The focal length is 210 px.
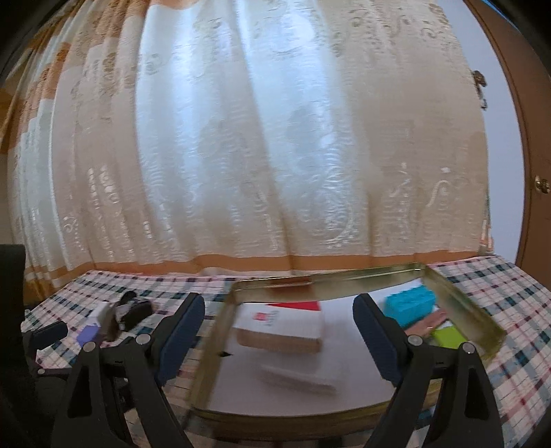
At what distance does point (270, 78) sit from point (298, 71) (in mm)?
49

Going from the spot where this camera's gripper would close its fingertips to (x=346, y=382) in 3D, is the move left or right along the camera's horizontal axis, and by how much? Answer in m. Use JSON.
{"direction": "right", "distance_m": 0.063}

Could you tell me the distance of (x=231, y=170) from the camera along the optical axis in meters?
0.341

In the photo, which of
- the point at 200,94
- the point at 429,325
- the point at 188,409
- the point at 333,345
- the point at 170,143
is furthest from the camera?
the point at 170,143

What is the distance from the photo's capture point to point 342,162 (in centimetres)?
31.2

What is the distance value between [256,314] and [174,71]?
487 mm

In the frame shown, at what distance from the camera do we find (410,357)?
58 mm

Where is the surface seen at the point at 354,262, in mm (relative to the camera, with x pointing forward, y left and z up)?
(377, -143, -46)

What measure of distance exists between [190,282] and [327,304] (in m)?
0.265

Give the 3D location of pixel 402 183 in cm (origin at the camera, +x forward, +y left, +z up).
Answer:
(31.4, -21.6, 9.5)

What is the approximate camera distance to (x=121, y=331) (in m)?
0.233

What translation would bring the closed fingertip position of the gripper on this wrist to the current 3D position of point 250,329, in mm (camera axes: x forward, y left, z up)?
(44, 26, -45)

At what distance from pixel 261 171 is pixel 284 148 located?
5.6cm

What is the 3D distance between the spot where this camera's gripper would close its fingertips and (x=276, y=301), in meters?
0.161

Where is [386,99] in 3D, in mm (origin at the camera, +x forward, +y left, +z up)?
(268, -185, 236)

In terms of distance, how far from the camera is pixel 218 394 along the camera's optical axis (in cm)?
15.1

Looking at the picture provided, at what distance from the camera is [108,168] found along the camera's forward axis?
14.47 inches

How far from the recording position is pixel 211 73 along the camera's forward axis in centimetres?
28.7

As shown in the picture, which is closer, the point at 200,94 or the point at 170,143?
the point at 200,94

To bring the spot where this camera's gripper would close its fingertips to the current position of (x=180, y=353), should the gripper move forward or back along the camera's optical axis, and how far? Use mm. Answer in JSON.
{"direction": "back", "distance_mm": 55}

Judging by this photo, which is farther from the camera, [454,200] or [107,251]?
[107,251]

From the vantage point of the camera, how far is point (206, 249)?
430mm

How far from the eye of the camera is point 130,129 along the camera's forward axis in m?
0.322

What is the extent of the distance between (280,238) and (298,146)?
16.4 cm

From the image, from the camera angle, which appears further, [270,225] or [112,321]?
[270,225]

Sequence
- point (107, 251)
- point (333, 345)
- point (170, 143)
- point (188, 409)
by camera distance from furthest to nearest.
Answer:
point (107, 251)
point (170, 143)
point (333, 345)
point (188, 409)

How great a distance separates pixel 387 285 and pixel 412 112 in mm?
295
